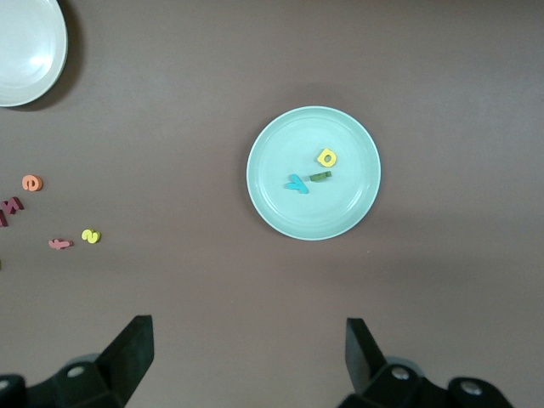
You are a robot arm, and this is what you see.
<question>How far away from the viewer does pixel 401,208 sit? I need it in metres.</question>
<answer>0.52 metres</answer>
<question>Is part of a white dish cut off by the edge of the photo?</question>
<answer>Yes, at the top left.</answer>
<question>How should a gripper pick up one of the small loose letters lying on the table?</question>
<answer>Pinch it gently by its sides with the fingertips close to the table surface.</answer>
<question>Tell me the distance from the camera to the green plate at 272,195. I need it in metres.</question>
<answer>0.51 metres</answer>
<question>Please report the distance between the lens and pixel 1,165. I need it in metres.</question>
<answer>0.51 metres</answer>
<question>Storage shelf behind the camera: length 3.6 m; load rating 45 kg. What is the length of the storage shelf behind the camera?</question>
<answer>3.6 m</answer>
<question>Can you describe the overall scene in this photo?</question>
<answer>A plain grey-brown tabletop holds a turquoise plate with a few small colourful pieces on it, and part of a white dish shows in a corner. More small colourful letter-like pieces are scattered toward the left edge. Two dark gripper fingers reach in from the bottom.</answer>
